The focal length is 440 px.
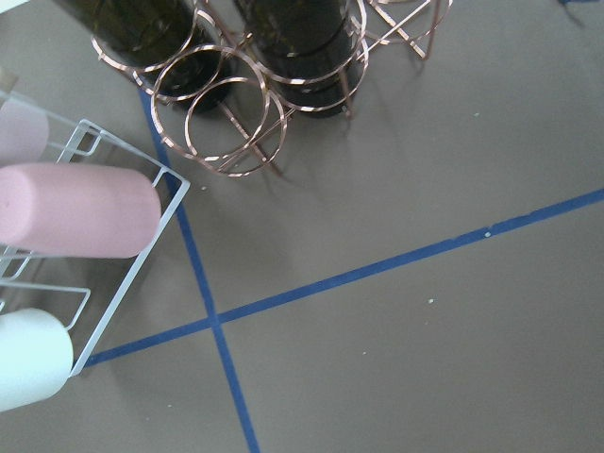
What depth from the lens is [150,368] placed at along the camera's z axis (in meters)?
0.423

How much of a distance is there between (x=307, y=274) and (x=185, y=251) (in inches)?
4.78

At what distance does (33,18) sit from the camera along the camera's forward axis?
474 mm

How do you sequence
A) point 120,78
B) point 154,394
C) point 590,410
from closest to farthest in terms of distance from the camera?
point 590,410 → point 154,394 → point 120,78

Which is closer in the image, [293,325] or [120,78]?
[293,325]

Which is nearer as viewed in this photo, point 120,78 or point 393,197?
point 393,197

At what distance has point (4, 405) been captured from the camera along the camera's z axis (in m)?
0.316

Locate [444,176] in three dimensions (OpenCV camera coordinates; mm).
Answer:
(127, -47, 395)

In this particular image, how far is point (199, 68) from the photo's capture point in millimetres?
374

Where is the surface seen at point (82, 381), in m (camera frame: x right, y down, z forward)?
(-0.217, 0.151, 0.433)

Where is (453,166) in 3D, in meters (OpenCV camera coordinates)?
(0.136, -0.056, 0.395)

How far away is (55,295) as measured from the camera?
444 millimetres

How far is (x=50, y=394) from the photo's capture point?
347 mm

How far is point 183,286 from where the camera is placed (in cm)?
42.5

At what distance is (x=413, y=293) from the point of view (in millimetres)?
391

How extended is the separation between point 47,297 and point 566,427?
0.495m

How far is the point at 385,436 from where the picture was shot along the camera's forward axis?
386 mm

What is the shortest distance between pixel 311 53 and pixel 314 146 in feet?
0.399

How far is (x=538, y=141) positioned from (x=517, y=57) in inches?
3.11

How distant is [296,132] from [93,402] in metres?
0.330

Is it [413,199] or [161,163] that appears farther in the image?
[161,163]

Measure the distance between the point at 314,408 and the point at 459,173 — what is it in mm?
248

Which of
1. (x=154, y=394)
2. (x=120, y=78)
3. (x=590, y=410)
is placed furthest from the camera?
(x=120, y=78)
